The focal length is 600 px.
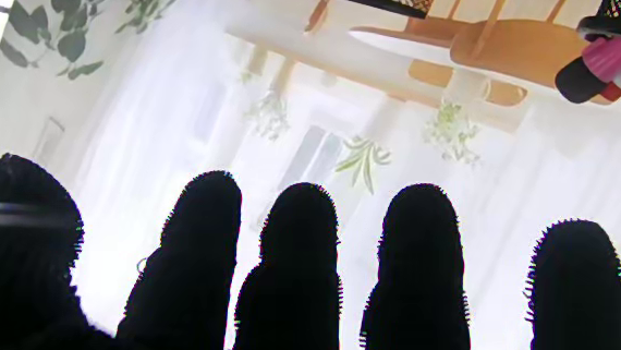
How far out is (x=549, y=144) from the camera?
0.517 metres

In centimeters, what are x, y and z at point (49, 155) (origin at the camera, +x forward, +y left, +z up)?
(115.0, 51.6, 3.9)

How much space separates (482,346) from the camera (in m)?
0.518

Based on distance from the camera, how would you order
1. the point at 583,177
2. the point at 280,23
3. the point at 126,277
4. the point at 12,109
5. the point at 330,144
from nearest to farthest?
the point at 583,177 → the point at 330,144 → the point at 280,23 → the point at 126,277 → the point at 12,109

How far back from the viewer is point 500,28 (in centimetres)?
57.9

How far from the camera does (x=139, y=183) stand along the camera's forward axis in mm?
953

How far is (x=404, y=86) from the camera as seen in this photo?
0.644 metres

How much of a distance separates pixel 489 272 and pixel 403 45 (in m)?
0.270

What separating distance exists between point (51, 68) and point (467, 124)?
0.929 m

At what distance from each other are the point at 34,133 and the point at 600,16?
1200 mm

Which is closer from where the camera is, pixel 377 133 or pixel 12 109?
pixel 377 133

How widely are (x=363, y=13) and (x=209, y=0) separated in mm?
316

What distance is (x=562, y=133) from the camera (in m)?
0.512

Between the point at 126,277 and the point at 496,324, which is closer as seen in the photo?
the point at 496,324

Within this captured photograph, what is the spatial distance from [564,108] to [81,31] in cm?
95.6

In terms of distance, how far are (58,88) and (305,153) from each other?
27.24 inches

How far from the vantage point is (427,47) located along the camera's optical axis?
0.636m

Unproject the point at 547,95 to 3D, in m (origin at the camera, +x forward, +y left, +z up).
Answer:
(0.529, -0.207, 0.070)

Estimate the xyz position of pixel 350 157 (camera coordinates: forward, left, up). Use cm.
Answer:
(67.3, -4.4, 2.1)

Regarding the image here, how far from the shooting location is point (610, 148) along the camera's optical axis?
487 mm

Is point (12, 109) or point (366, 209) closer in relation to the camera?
point (366, 209)

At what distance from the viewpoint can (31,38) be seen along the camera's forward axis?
46.40 inches

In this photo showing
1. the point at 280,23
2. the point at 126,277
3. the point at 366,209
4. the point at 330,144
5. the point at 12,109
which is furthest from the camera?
the point at 12,109
